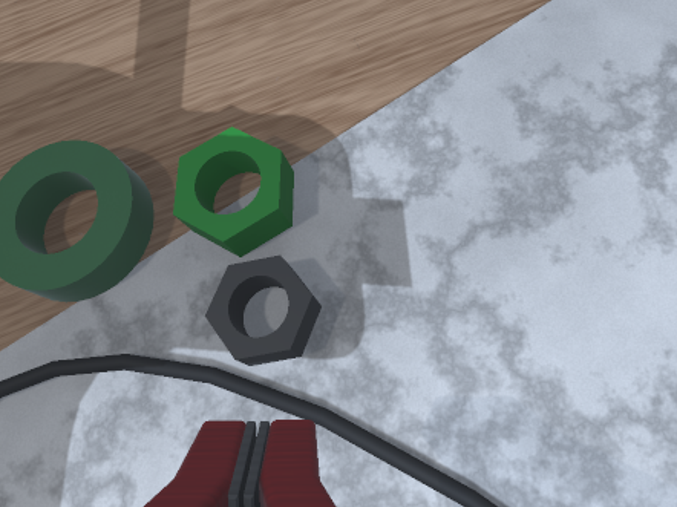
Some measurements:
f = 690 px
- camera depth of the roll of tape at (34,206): 26 cm
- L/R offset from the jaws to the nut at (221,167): left by 3 cm
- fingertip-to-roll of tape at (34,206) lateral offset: left by 10 cm
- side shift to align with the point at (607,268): right by 11 cm
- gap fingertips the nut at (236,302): 9 cm
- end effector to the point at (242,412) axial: 7 cm
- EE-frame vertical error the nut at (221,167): up by 3 cm
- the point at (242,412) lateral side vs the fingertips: left
